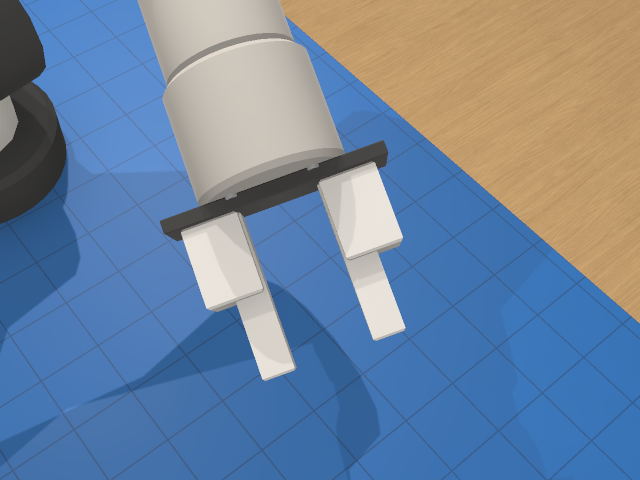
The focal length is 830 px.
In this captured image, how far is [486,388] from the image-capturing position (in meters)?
0.448

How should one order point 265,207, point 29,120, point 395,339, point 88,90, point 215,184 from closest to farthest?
point 215,184
point 265,207
point 395,339
point 29,120
point 88,90

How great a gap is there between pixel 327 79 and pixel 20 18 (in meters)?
0.217

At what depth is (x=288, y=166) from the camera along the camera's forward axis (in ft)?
1.020

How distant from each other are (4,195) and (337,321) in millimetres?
205

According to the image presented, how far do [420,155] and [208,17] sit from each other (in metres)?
0.252

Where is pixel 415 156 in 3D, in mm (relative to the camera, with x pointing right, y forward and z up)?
(62, 540, 55)

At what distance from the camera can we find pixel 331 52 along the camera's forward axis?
1.790 m

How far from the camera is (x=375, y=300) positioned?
1.054 feet

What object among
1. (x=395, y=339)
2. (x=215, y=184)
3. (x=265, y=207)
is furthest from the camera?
(x=395, y=339)

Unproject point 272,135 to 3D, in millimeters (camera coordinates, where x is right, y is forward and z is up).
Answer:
(-18, 305, 39)

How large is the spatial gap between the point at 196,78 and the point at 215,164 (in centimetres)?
3.4

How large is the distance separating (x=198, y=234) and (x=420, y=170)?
0.242 metres

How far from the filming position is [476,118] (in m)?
1.694

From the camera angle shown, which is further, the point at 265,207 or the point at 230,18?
the point at 265,207

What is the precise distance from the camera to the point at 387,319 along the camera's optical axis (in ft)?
1.050

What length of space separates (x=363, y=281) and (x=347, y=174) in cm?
4.2

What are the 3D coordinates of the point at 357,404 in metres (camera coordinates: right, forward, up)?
(0.020, 0.440, -0.088)

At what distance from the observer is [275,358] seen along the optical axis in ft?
1.051

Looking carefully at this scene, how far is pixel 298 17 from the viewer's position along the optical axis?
1.850 metres

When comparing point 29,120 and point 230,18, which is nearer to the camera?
point 230,18

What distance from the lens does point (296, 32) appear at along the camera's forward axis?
0.604 meters
